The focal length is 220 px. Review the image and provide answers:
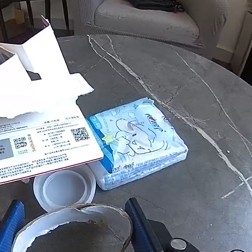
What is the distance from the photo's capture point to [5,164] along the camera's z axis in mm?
107

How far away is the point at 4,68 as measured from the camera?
113 mm

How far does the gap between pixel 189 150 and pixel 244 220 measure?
7.5cm

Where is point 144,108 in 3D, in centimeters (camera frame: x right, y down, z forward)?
(1.5, -1.4, 17.5)

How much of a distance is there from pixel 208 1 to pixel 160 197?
38.34 inches

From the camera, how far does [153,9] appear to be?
39.09 inches

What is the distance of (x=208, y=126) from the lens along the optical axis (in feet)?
0.675

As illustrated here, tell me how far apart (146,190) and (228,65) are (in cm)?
164.8

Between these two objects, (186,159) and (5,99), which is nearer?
(5,99)

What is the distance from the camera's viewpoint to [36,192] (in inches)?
4.91

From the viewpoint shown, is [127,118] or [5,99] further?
[127,118]

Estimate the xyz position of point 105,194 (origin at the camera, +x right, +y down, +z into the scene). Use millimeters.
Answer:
(-13, 46, 142)

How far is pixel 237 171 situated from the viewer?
0.172 m

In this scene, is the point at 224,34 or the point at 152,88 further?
the point at 224,34

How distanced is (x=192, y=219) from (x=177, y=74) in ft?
0.588

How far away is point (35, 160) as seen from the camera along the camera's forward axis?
0.116 meters

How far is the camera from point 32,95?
0.394 feet
